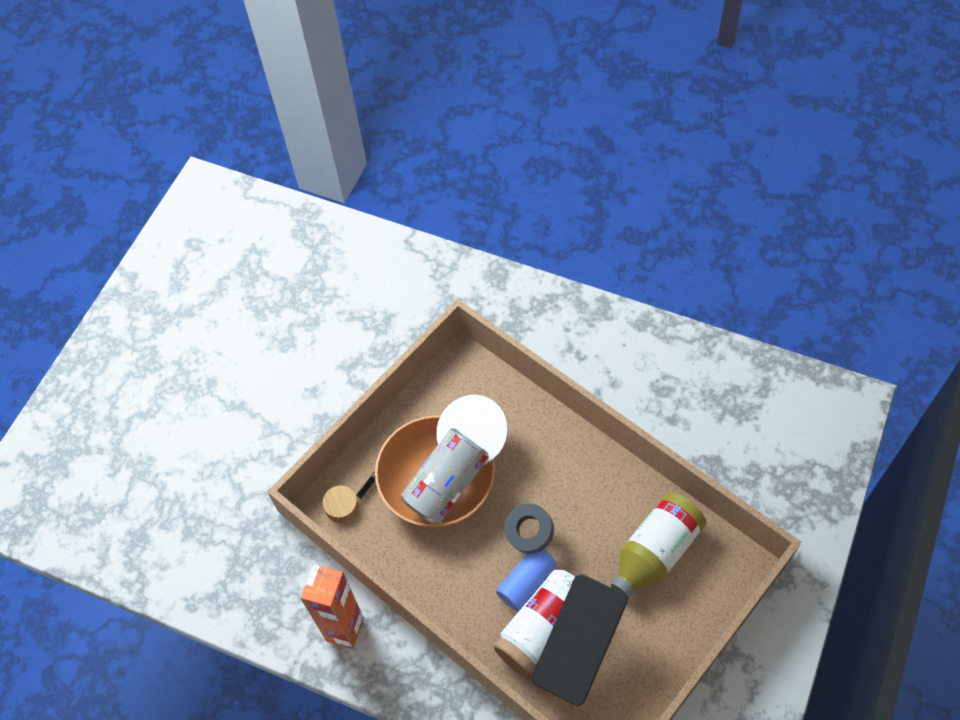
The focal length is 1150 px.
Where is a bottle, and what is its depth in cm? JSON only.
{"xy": [658, 543], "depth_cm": 152.7}
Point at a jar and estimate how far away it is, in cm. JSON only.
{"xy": [533, 625], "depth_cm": 147.8}
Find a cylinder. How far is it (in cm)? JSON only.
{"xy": [526, 579], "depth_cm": 154.0}
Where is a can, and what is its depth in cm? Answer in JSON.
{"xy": [444, 476], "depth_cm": 154.5}
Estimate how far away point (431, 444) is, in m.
1.669
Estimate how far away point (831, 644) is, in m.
1.880
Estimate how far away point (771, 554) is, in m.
1.583
